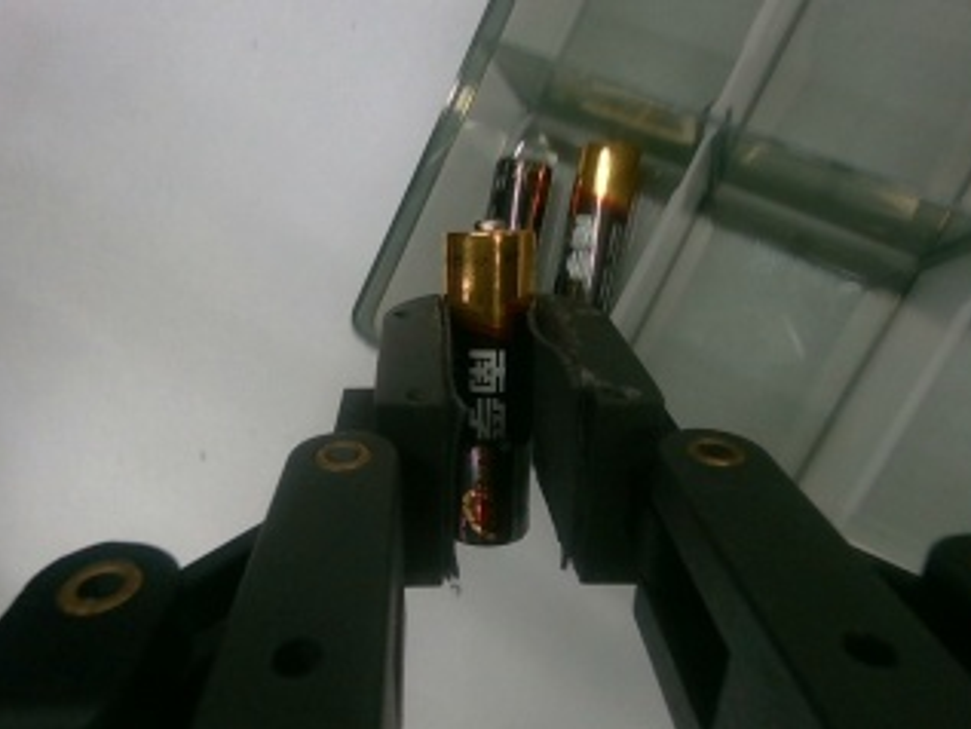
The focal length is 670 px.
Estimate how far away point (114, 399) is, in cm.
21.4
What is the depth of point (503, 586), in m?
0.170
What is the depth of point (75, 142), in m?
0.222
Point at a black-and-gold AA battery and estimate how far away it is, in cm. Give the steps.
Location: (604, 185)
Edges: (567, 217), (625, 228)
Apparent size = √((625 − 567)² + (228 − 217)²) = 59 px
Actual size ≈ 1.3 cm
Distance from the camera = focal length × actual size ÷ apparent size = 670 × 1.3 ÷ 59 = 14.8 cm
